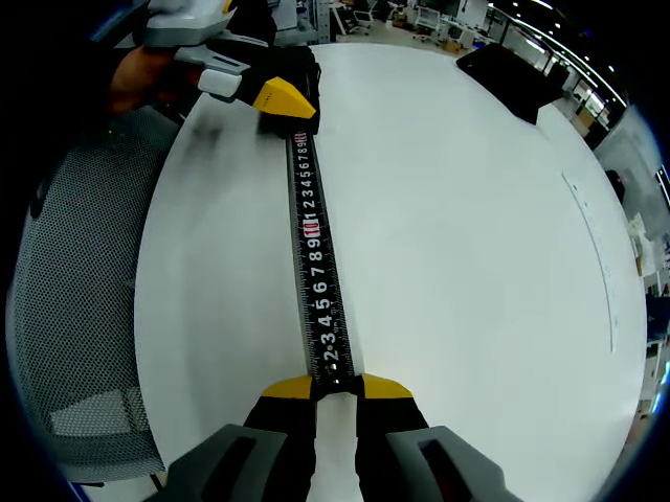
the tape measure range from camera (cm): 12
